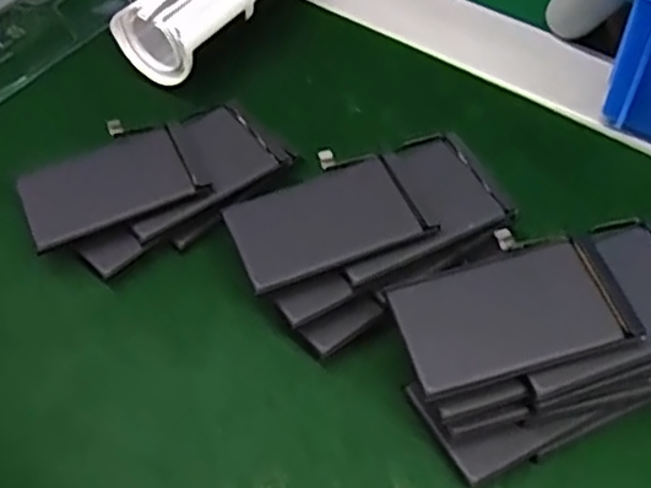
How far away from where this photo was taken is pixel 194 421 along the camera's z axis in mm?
219

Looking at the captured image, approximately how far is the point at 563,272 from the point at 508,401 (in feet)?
0.12

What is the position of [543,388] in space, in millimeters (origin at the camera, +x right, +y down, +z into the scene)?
(55, 36, 198)

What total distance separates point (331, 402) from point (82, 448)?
7.1cm

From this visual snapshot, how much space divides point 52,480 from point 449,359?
113 mm

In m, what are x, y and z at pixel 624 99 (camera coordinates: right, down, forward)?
(0.104, -0.050, 0.275)

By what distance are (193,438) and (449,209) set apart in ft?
0.33

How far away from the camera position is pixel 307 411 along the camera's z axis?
8.75 inches

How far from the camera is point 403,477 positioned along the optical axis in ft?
0.69

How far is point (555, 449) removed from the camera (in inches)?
8.44

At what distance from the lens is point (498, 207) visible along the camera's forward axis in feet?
0.80

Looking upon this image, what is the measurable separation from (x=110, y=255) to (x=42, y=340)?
0.03m

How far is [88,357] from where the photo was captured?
234mm

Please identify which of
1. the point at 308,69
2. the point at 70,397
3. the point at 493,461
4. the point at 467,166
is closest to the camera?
the point at 493,461

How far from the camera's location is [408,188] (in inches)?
9.50

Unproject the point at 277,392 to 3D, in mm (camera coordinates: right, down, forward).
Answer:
(-14, 43, 226)

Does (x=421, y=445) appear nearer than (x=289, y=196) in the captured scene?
Yes

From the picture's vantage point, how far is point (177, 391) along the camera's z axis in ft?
0.73

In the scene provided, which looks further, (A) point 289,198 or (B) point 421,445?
(A) point 289,198

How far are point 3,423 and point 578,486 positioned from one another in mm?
160

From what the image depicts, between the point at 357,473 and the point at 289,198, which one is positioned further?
the point at 289,198

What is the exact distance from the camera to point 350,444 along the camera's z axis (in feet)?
0.71

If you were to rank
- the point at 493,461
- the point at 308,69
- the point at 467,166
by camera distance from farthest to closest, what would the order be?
1. the point at 308,69
2. the point at 467,166
3. the point at 493,461
